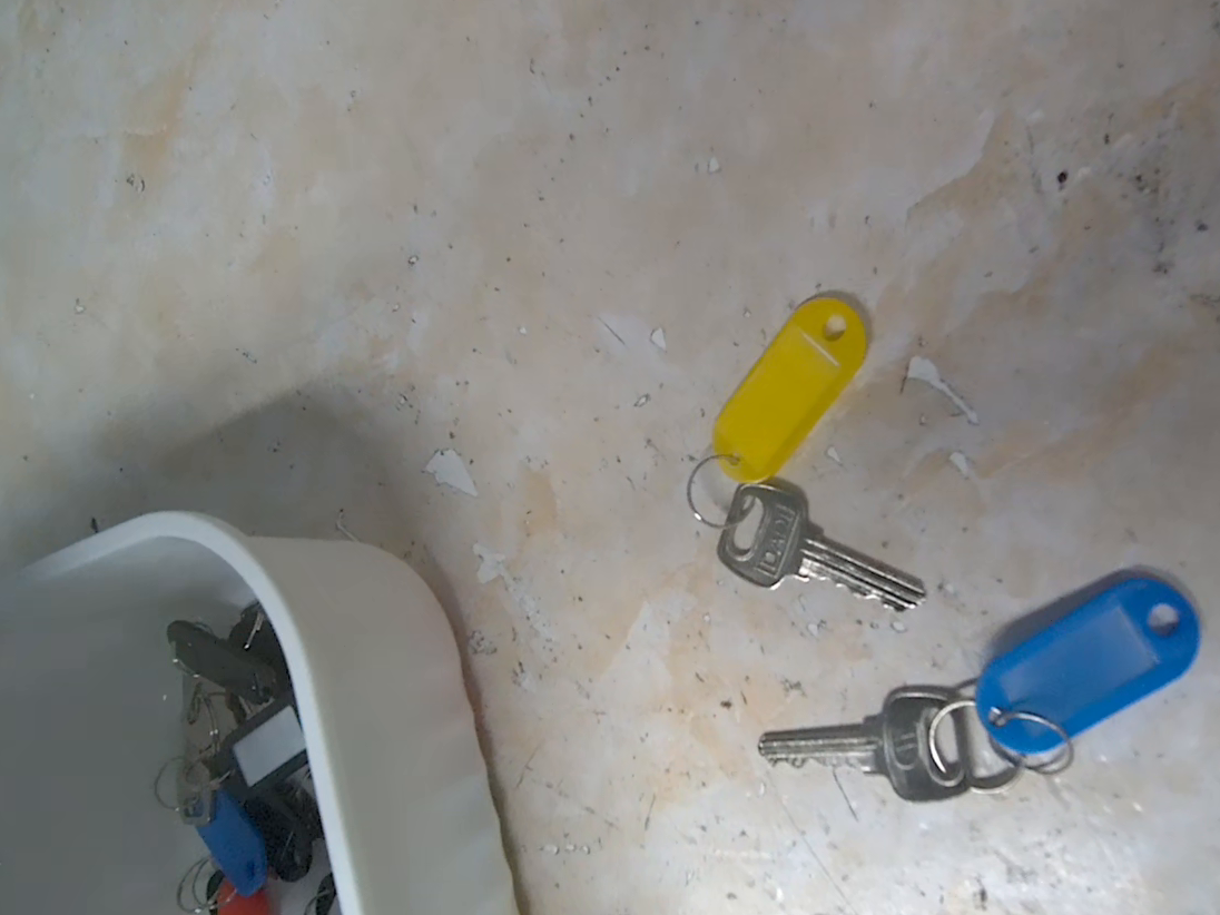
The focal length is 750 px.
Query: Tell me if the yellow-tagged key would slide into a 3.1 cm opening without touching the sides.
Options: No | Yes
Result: Yes
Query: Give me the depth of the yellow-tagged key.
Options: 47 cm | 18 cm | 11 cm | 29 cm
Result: 18 cm
